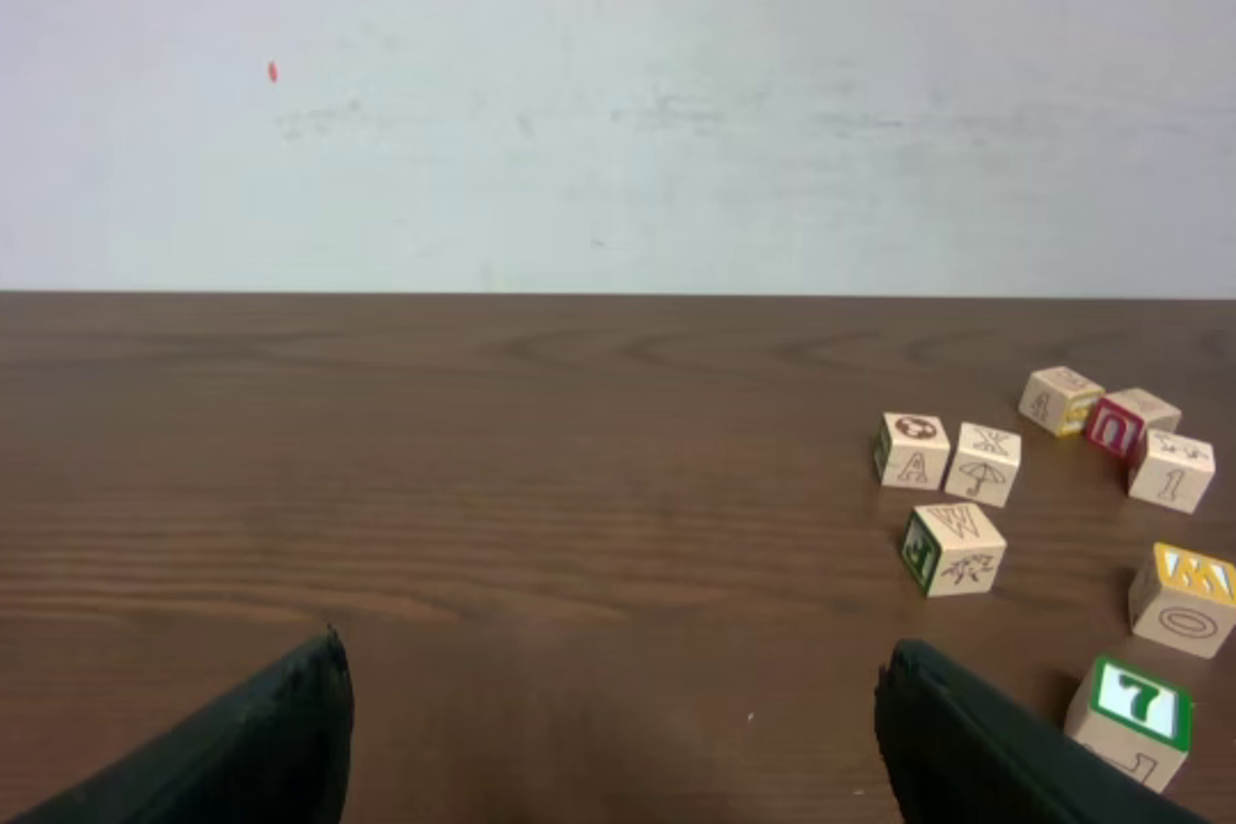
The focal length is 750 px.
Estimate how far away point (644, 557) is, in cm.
35.5
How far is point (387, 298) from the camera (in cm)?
59.8
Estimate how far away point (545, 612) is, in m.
0.324
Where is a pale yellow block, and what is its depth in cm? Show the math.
Position in the image: (1189, 605)
Edges: (1172, 644), (1201, 557)
Apparent size = sqrt((1201 - 1172)^2 + (644 - 557)^2) = 92 px
Real size ≈ 3.9 cm
Distance = focal length * real size / apparent size = 750 * 3.9 / 92 = 31.8 cm
